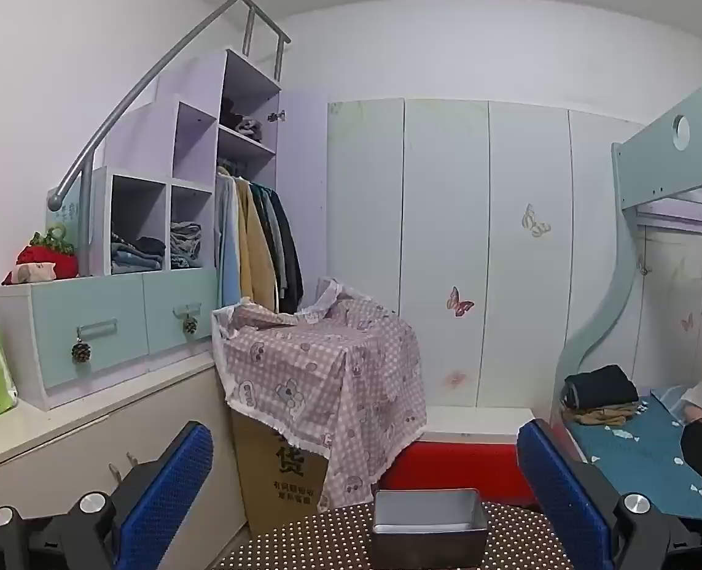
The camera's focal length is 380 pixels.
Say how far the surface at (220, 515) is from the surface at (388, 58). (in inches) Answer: 86.1 inches
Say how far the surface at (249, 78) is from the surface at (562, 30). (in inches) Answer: 64.6 inches
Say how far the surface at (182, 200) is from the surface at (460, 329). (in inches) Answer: 51.8 inches
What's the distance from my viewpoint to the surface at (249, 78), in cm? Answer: 154.9 centimeters
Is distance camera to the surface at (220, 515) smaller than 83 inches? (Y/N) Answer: Y
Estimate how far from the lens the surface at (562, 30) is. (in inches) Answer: 57.6 inches
